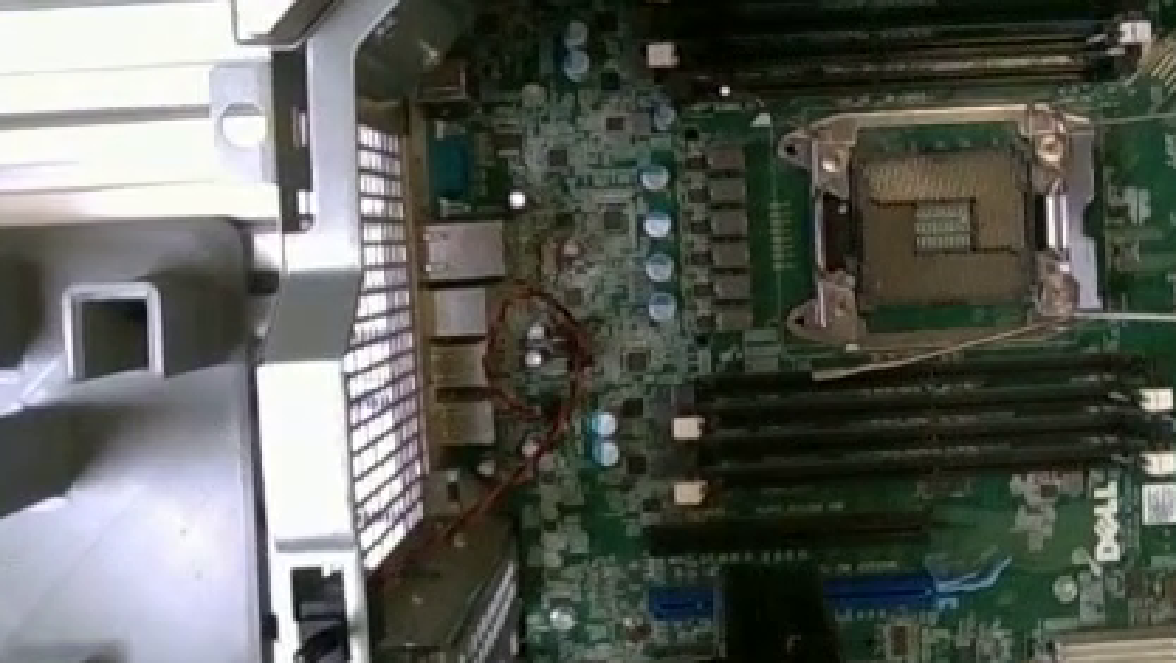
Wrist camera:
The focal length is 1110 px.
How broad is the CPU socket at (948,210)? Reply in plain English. To grasp the CPU socket at (948,210), the gripper must open about 3.3 inches.
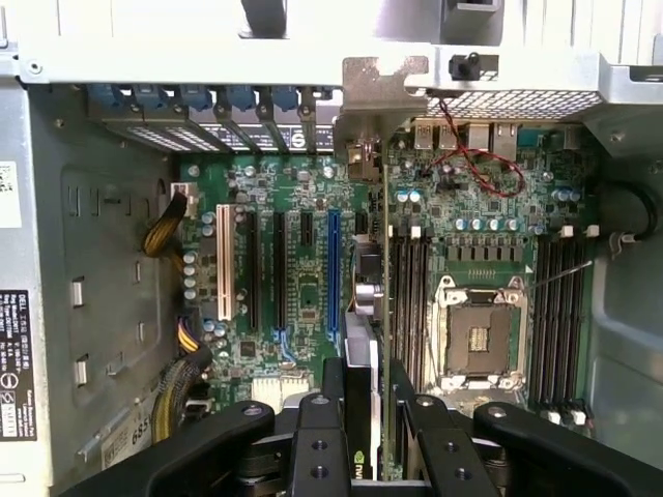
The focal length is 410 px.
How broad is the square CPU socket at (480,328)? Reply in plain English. To grasp the square CPU socket at (480,328), the gripper must open about 1.9 inches.
